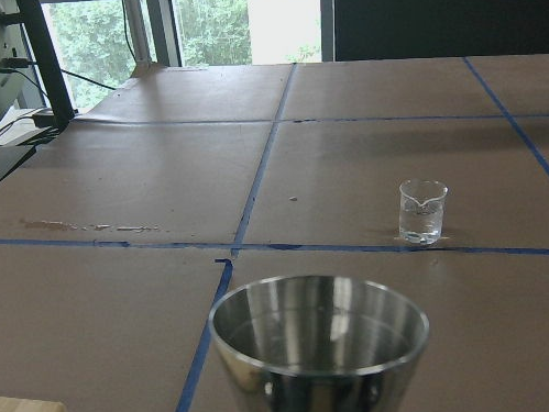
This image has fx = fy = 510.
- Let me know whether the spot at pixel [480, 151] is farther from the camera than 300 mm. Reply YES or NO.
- YES.
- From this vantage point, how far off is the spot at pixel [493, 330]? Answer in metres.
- Approximately 0.449 m.
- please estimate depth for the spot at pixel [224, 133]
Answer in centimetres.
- Approximately 90.1 cm.
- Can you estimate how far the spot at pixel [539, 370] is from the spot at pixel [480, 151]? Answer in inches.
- Approximately 17.0 in.
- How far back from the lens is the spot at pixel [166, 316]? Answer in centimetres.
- Approximately 49.1 cm.
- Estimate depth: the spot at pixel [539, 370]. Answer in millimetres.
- Approximately 406 mm.
